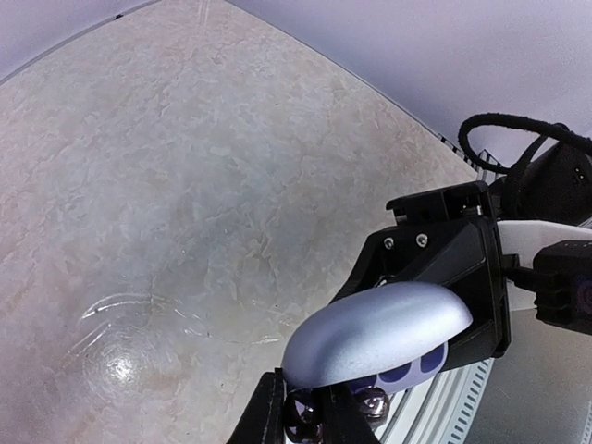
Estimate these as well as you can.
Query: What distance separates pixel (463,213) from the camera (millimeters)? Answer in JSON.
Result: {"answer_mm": 152}
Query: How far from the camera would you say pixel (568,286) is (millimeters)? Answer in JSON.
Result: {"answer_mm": 97}
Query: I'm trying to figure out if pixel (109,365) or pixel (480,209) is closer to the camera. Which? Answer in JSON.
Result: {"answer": "pixel (480,209)"}
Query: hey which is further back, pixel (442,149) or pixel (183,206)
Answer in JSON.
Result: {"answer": "pixel (442,149)"}
